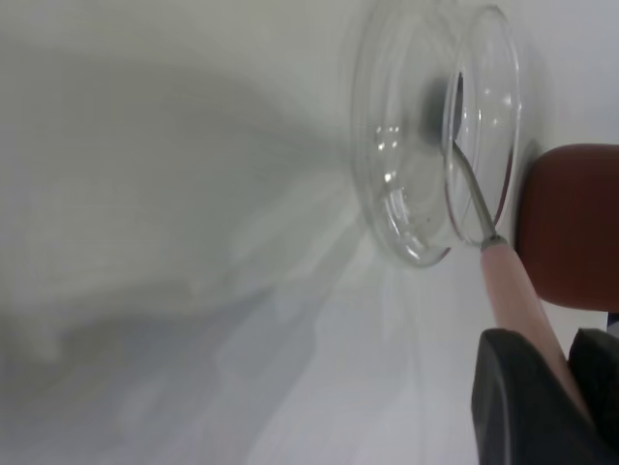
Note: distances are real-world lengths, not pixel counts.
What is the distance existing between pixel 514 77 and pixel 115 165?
241 mm

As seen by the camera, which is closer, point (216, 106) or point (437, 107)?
point (216, 106)

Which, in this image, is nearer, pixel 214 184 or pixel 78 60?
pixel 78 60

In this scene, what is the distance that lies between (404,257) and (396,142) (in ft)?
0.129

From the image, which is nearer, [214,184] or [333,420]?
[214,184]

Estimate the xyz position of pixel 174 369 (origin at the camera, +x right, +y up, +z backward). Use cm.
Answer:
(-2.8, -2.6, -11.7)

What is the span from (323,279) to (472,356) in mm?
143

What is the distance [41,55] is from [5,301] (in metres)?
0.037

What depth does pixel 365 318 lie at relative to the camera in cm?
18.3

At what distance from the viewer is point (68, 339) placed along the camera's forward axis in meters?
0.096

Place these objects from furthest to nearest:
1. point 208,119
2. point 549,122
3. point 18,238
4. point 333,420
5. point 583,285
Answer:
point 549,122 → point 583,285 → point 333,420 → point 208,119 → point 18,238

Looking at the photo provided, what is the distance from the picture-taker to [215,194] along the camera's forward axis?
0.402 feet

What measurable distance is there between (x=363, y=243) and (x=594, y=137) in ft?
1.372

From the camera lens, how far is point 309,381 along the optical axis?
6.25 inches

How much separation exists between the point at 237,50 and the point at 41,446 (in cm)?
8.3

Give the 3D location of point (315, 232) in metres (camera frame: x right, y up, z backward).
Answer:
(0.000, 0.002, -0.156)

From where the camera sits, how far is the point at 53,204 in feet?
0.303

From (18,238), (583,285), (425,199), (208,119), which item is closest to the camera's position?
(18,238)

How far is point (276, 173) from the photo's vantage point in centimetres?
14.0

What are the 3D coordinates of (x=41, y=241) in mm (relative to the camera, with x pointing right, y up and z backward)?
(-42, 0, -91)

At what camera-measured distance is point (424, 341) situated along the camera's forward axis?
0.738ft

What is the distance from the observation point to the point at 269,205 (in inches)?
5.45

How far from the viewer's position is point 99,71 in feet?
0.320
